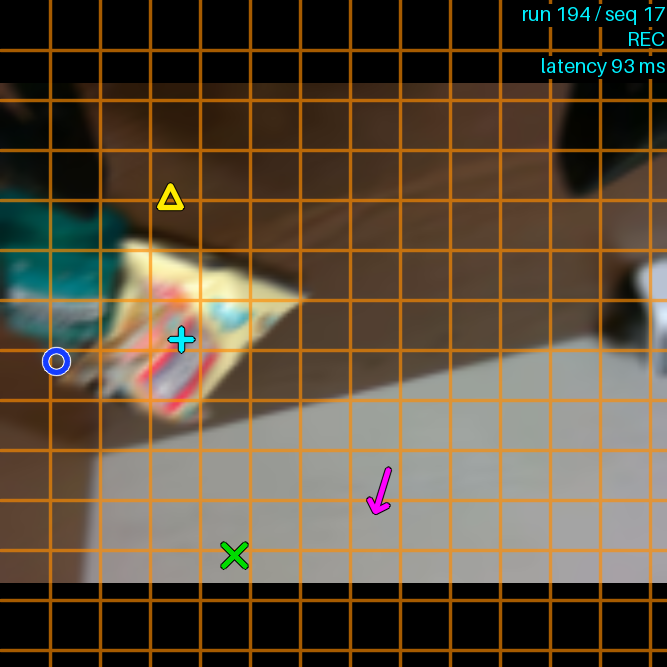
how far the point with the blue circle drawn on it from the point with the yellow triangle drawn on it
20.2 cm
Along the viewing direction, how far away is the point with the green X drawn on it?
57.9 cm
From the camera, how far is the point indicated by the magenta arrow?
55.3 cm
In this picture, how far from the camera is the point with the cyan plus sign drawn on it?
36.8 cm
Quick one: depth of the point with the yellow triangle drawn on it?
30.3 cm
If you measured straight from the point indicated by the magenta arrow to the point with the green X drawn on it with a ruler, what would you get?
19.3 cm
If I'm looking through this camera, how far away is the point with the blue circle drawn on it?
39.9 cm
